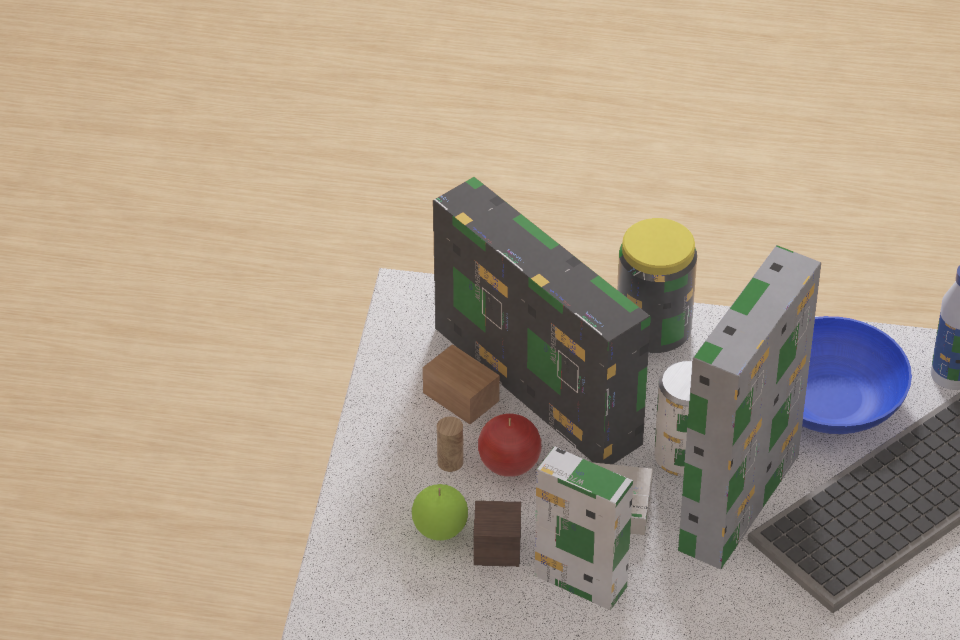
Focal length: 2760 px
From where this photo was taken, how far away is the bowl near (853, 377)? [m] approximately 3.12 m
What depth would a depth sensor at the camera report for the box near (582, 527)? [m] approximately 2.82 m
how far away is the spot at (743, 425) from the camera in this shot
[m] approximately 2.80 m
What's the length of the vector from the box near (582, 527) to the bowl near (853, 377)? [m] approximately 0.46 m
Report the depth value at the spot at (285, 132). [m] approximately 4.49 m
